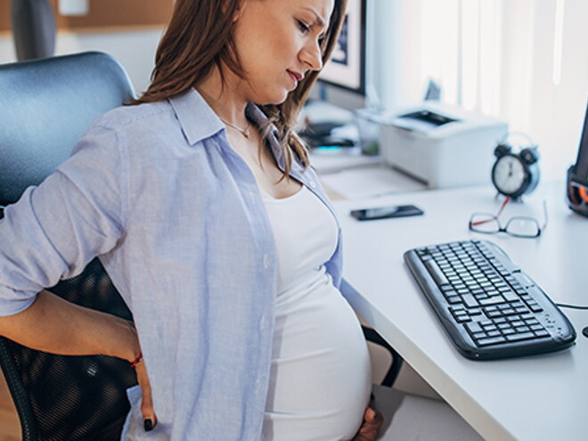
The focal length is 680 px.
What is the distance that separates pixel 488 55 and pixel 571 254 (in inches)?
36.9

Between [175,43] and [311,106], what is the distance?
2.02m

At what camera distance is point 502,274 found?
1160 millimetres

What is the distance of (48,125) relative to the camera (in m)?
1.16

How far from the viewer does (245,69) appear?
106cm

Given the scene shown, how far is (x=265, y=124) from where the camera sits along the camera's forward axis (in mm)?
1259

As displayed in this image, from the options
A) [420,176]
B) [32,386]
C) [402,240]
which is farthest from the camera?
[420,176]

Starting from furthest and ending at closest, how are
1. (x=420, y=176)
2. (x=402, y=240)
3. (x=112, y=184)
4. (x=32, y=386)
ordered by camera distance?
(x=420, y=176) → (x=402, y=240) → (x=32, y=386) → (x=112, y=184)

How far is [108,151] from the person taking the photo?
89cm

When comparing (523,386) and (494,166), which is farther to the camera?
(494,166)

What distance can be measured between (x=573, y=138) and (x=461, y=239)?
1.97ft

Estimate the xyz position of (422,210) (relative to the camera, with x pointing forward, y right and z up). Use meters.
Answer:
(1.63, 0.31, 0.02)

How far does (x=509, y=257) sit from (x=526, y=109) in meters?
0.82

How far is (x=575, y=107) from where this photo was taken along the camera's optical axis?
179 centimetres

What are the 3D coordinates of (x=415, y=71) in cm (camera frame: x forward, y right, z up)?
(249, 45, 55)

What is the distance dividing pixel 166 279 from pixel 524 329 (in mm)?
515

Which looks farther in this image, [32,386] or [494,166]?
[494,166]

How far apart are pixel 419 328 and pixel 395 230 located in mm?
478

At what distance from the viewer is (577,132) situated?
180 centimetres

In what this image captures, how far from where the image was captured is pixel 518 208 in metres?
1.64

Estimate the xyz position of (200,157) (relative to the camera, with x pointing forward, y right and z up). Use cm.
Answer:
(97, -13, 9)

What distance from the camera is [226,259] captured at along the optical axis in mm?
951
